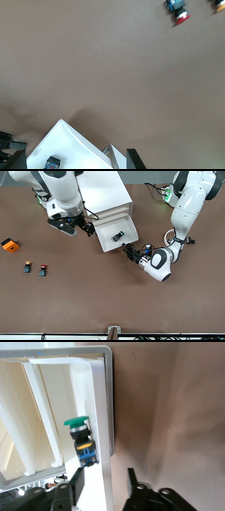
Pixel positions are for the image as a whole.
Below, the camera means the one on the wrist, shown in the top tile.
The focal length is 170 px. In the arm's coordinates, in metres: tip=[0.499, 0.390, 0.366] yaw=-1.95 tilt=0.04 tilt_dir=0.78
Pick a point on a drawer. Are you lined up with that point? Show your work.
Drawer: pixel (77, 160)
Spot straight below the gripper: (87, 97)
Error right in the image ~ -0.026 m
Error up in the image ~ -0.162 m
Image right, in the arm's axes = (cos(yaw), sin(yaw)) = (cos(-1.95), sin(-1.95)) = (-0.370, -0.929)
Image up, in the arm's axes = (-sin(yaw), cos(yaw)) = (0.929, -0.370)
Move = error right * image right + error up * image up = -0.026 * (-0.370, -0.929) + (-0.162) * (0.929, -0.370) = (-0.141, 0.084) m
New position = tip + move = (0.499, 0.390) + (-0.141, 0.084) = (0.358, 0.474) m
Length of the move = sqrt((-0.141)**2 + 0.084**2) = 0.164 m
Lined up (within 0.02 m)? 0.164 >= 0.02, so no
